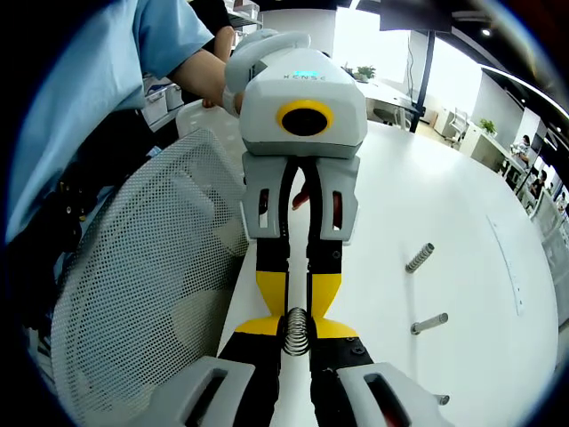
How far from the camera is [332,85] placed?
64 millimetres

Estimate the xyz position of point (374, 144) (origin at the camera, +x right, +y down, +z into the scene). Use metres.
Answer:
(0.244, -0.239, 0.480)

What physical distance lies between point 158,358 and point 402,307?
0.308 meters

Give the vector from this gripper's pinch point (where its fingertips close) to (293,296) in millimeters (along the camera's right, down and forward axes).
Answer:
(-1, 21, 85)

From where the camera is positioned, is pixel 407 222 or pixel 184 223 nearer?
pixel 184 223

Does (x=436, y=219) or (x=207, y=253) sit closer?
(x=207, y=253)

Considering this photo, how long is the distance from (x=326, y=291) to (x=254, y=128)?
111 mm

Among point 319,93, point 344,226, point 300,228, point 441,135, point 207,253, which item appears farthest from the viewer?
point 441,135

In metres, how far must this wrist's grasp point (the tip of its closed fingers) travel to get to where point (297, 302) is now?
0.085

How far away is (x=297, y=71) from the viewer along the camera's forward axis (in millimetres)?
65

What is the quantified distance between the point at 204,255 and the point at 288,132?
0.682ft

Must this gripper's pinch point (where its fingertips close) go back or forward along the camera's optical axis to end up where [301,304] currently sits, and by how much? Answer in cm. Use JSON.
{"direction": "forward", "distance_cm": 7.9}

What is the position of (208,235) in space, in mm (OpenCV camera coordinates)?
(-117, 13, 249)

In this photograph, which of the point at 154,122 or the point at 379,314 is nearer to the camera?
the point at 379,314

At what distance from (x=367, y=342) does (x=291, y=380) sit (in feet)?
0.308

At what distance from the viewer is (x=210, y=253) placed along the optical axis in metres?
0.248

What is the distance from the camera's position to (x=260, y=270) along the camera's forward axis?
0.126 m

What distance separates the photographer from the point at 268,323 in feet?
0.303

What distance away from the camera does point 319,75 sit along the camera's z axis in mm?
64

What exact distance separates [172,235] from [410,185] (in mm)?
455

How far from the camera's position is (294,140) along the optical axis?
10.3 cm

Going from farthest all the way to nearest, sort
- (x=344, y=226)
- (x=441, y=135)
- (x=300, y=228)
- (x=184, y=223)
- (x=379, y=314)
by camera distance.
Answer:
(x=441, y=135) → (x=300, y=228) → (x=184, y=223) → (x=379, y=314) → (x=344, y=226)

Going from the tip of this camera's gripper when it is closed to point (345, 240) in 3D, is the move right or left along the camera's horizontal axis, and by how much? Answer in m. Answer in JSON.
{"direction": "right", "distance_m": 0.032}

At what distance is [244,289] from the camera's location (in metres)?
0.214

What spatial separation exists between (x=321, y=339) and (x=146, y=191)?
0.724ft

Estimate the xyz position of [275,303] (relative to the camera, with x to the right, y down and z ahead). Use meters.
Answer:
(-0.011, 0.054, 0.124)

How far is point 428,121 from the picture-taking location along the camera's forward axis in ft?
9.882
